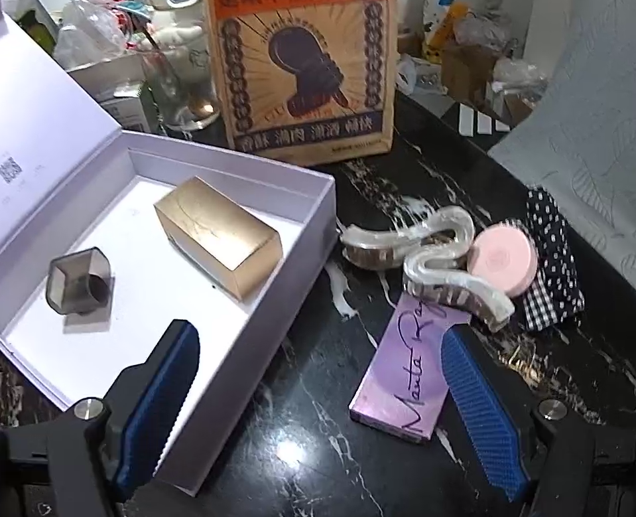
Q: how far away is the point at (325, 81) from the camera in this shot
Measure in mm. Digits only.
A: 313
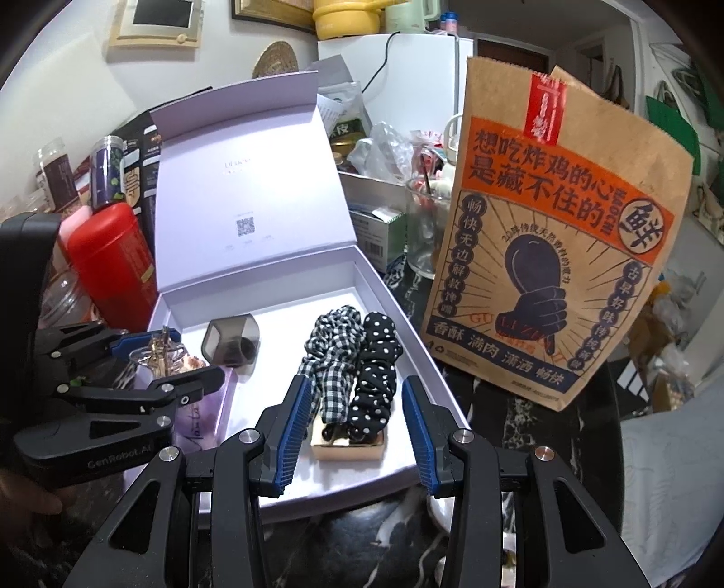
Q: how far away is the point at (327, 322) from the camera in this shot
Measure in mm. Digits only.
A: 189
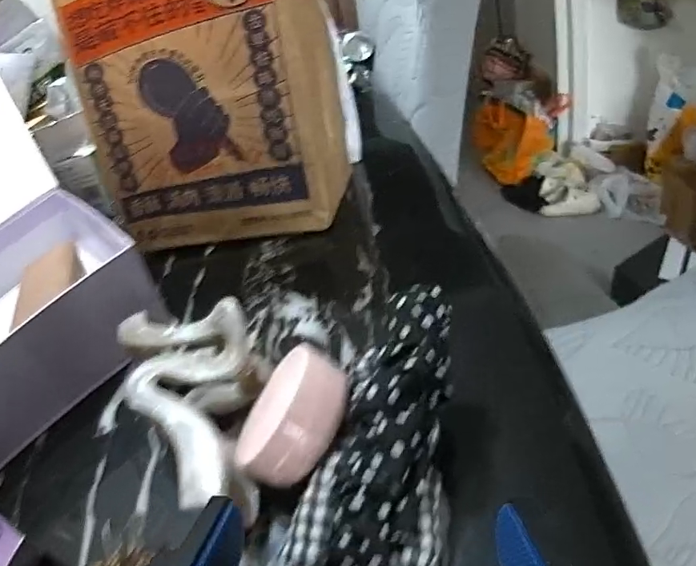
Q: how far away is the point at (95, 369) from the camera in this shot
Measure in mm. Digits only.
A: 244
